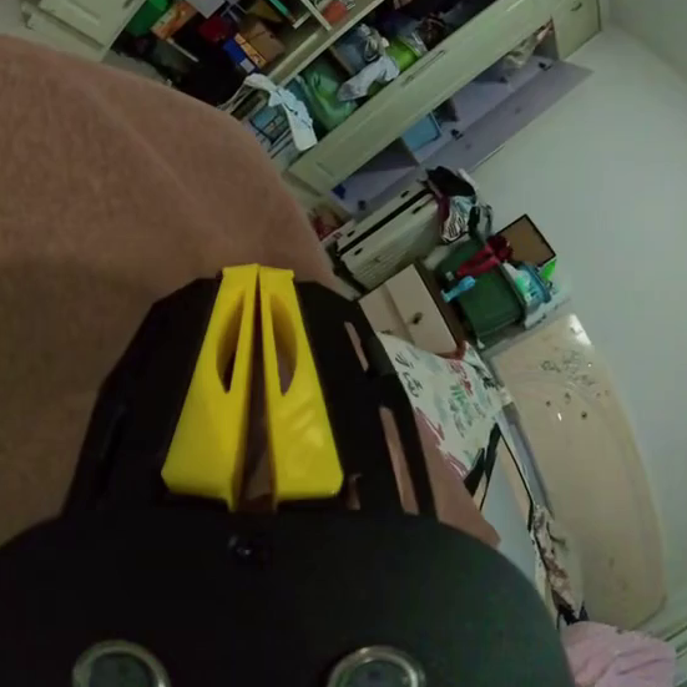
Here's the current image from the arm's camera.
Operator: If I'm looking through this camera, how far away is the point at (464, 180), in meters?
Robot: About 2.870 m from the camera.
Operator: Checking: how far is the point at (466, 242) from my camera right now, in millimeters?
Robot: Close to 3011 mm.
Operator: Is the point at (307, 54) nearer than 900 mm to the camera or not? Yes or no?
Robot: No
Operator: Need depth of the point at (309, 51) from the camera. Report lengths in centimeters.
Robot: 211.2 cm or so.
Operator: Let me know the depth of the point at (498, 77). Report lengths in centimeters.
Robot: Somewhere near 312.6 cm.
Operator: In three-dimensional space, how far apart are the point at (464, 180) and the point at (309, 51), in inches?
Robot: Best guess: 66.9 in.
